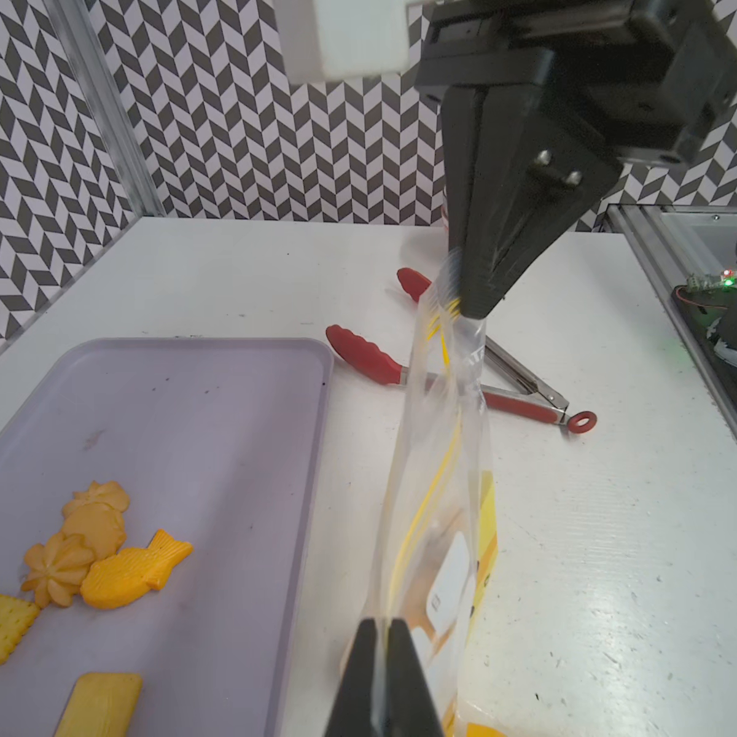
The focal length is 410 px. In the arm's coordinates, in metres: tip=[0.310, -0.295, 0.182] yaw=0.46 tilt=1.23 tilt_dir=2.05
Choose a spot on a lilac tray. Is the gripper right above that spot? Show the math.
Lilac tray: at (188, 434)
Spot straight below the gripper: (378, 723)
Gap right in the picture ≈ -0.152 m
Gap up in the picture ≈ 0.184 m
Picture right, in the arm's axes = (cos(yaw), sin(yaw)) = (cos(0.46), sin(0.46)) = (0.896, 0.444)
Picture up, in the arm's axes = (-sin(yaw), cos(yaw)) = (-0.444, 0.896)
Move = gap right × picture right + gap up × picture up = -0.152 × (0.896, 0.444) + 0.184 × (-0.444, 0.896) = (-0.218, 0.097) m
Goal = tip + move = (0.310, -0.295) + (-0.218, 0.097) = (0.092, -0.198) m
Distance to move = √((-0.218)² + 0.097²) = 0.239 m
Lined up (within 0.02 m)? 0.239 ≥ 0.02, so no
